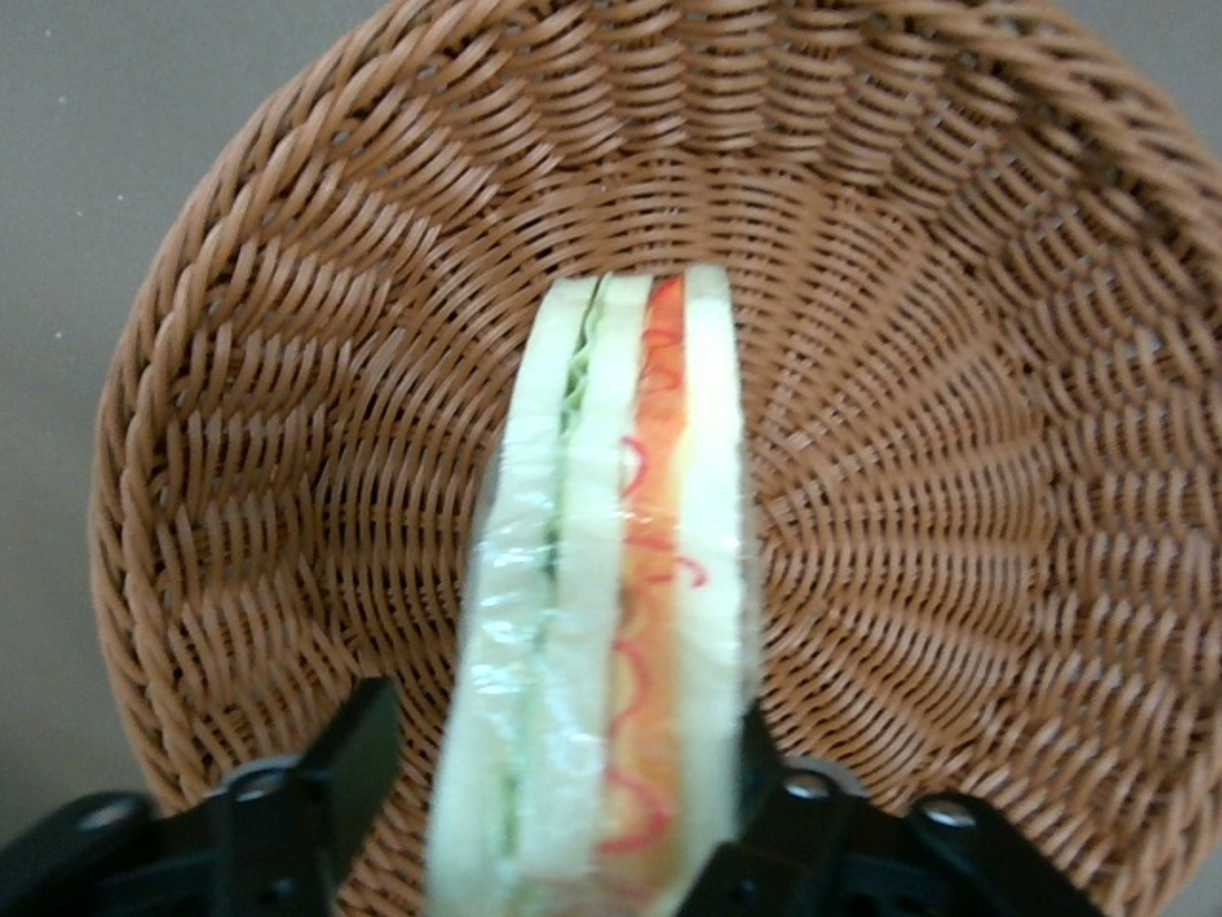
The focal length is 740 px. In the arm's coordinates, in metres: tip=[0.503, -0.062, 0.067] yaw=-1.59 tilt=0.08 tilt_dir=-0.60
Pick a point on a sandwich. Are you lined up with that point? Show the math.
Sandwich: at (611, 631)
Spot straight below the gripper: (561, 705)
Offset right in the image ~ 0.011 m
Offset up in the image ~ 0.024 m
Image right, in the arm's axes = (cos(yaw), sin(yaw)) = (cos(-1.59), sin(-1.59)) = (-0.019, -1.000)
Image up, in the arm's axes = (-sin(yaw), cos(yaw)) = (1.000, -0.019)
Move = offset right * image right + offset up * image up = 0.011 * (-0.019, -1.000) + 0.024 * (1.000, -0.019) = (0.024, -0.011) m
New position = tip + move = (0.503, -0.062) + (0.024, -0.011) = (0.527, -0.073) m
Length of the move = sqrt(0.024**2 + (-0.011)**2) = 0.026 m
Lined up (within 0.02 m)? 0.026 >= 0.02, so no
